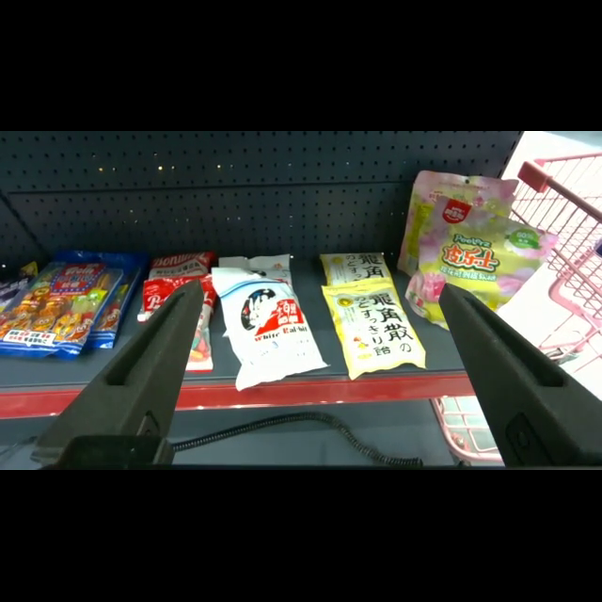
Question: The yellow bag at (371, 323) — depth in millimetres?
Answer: 501 millimeters

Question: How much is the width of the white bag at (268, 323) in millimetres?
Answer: 117 millimeters

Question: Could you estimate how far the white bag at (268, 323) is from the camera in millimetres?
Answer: 469 millimeters

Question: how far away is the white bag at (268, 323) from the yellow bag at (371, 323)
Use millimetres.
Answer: 165 millimeters

